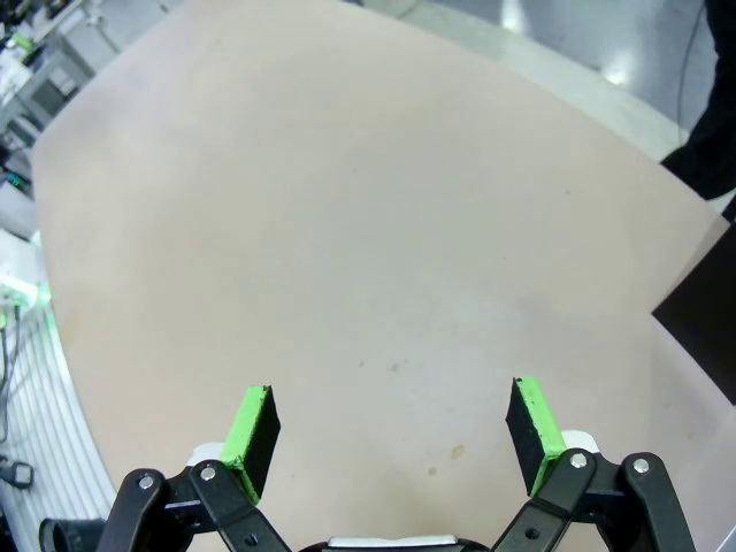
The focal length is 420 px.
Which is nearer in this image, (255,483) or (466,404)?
(255,483)

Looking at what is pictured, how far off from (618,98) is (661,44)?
0.587 meters

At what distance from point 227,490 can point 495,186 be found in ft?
1.094

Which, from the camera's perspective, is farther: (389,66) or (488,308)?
(389,66)

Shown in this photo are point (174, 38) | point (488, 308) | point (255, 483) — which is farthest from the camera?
point (174, 38)

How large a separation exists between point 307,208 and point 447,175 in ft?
0.445

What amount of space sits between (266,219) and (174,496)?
0.341 m

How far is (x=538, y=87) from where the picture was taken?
384mm

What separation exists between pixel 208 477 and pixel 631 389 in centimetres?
29.3

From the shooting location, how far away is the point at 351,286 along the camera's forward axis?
35.2 centimetres

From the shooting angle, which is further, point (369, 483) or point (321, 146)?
point (321, 146)

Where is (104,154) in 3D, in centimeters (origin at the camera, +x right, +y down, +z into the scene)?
(-41.8, -20.7, 54.9)

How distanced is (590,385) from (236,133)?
0.456 meters

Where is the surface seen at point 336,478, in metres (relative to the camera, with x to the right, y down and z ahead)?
(-0.024, 0.147, 0.295)

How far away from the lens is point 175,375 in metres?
0.364

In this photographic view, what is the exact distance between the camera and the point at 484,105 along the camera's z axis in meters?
0.391

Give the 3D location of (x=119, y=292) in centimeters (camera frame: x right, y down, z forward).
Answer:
(-28.7, 0.8, 42.4)

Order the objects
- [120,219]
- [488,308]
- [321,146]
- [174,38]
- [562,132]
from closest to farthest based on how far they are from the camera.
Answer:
1. [488,308]
2. [562,132]
3. [321,146]
4. [120,219]
5. [174,38]

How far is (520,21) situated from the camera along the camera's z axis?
5.508 feet

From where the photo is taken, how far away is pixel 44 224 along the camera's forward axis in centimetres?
53.7

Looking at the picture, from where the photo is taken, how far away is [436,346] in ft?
1.032

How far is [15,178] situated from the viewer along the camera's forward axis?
1.646 metres

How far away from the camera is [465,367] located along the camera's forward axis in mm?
303
